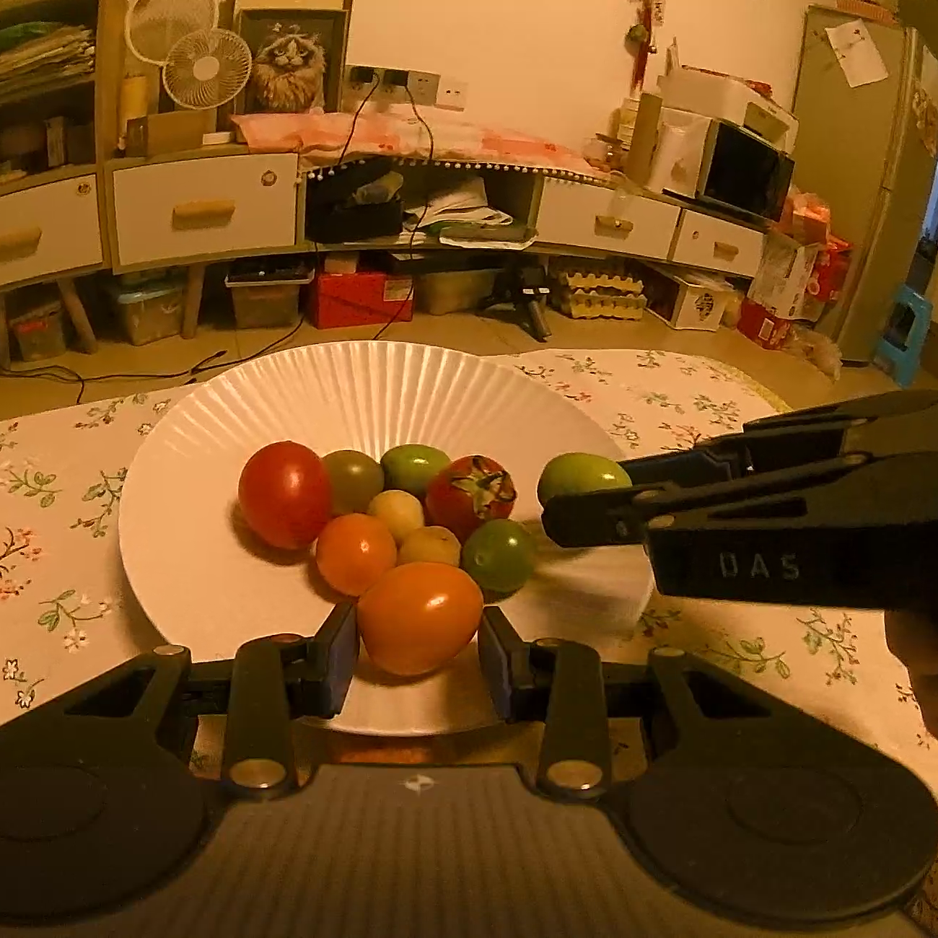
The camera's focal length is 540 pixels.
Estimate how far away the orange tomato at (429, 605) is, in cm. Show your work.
Physical size ≈ 3.1 cm
Edge pixels: (370, 660), (465, 572)
Apparent size = √((465 − 370)² + (660 − 572)²) = 129 px
Distance = focal length × physical size / apparent size = 540 × 3.1 / 129 = 13.0 cm
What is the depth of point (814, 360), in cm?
127.7
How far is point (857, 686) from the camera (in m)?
0.153
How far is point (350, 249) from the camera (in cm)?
87.9
